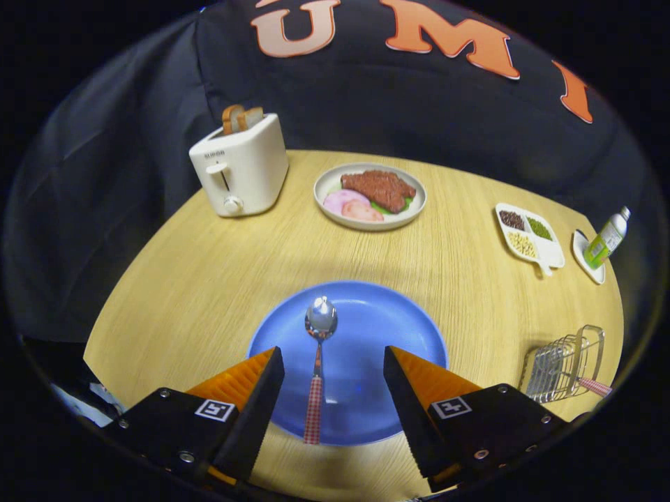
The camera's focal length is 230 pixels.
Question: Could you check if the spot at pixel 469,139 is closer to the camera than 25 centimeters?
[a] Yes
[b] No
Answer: b

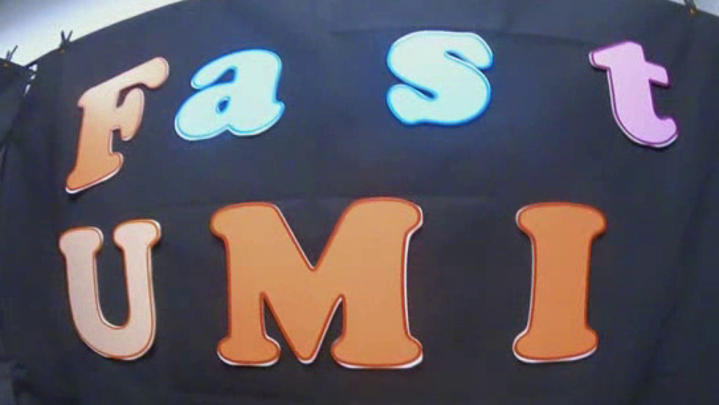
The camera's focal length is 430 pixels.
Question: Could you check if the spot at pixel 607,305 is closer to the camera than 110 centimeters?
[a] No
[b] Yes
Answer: b

